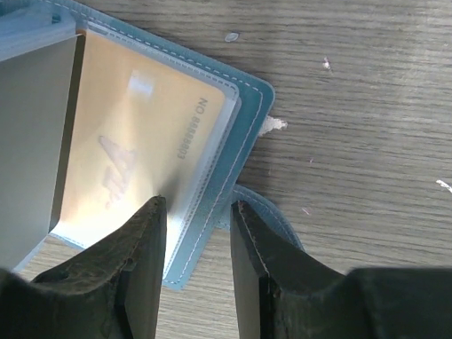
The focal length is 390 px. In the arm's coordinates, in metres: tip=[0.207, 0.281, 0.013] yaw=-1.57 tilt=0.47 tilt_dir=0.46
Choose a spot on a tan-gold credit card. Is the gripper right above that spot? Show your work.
Tan-gold credit card: at (148, 113)
Where the gripper would land: (196, 209)
Offset right in the picture ≈ -0.017 m
Offset up in the picture ≈ 0.038 m
Picture right, in the arm's axes = (cos(yaw), sin(yaw)) = (cos(-1.57), sin(-1.57)) = (0.001, -1.000)
Picture up, in the arm's axes = (-sin(yaw), cos(yaw)) = (1.000, 0.001)
Move = offset right · picture right + offset up · picture up = -0.017 · (0.001, -1.000) + 0.038 · (1.000, 0.001) = (0.038, 0.017) m
New position = tip + move = (0.207, 0.281) + (0.038, 0.017) = (0.245, 0.298) m
Length of the move = √(0.038² + 0.017²) = 0.042 m
Lined up (within 0.02 m)? 0.042 ≥ 0.02, so no
